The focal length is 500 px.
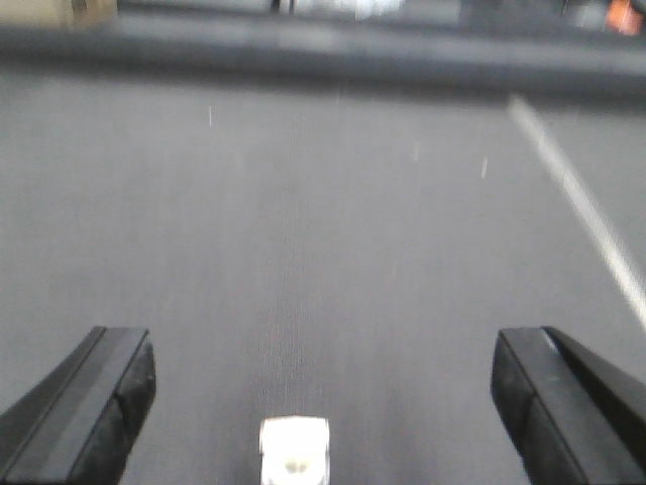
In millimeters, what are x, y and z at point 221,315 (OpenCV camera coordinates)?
(-95, 84, 474)

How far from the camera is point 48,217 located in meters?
0.557

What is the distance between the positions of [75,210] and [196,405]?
0.291 m

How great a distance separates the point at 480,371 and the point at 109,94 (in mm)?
659

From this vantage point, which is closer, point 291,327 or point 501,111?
point 291,327

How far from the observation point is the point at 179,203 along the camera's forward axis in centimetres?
59.2

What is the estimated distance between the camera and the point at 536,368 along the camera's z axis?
10.0 cm

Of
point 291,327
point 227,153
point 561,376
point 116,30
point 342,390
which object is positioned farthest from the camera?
point 116,30

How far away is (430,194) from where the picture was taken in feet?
2.098

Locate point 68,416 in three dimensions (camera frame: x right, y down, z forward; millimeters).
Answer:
(-43, 32, 86)

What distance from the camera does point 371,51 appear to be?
32.32 inches

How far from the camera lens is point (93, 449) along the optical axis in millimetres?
83

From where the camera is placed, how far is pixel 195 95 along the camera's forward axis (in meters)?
0.791

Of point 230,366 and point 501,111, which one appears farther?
point 501,111

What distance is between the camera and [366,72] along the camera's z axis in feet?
2.772

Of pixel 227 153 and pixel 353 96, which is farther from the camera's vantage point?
pixel 353 96

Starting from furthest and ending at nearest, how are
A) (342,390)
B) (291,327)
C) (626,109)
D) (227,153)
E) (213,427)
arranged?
(626,109)
(227,153)
(291,327)
(342,390)
(213,427)

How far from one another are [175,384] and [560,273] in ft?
1.349

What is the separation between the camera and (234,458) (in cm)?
37.7

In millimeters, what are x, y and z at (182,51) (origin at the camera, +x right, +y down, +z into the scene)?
(-225, -283, 809)

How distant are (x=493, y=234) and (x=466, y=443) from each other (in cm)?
26.5

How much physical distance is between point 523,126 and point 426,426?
21.86 inches

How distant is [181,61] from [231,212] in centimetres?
37.1
